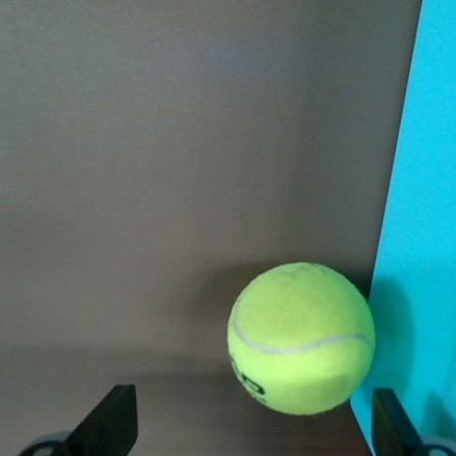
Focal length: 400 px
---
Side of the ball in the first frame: right.
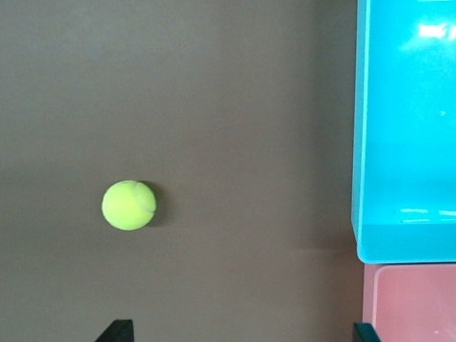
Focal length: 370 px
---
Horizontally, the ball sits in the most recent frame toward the left.
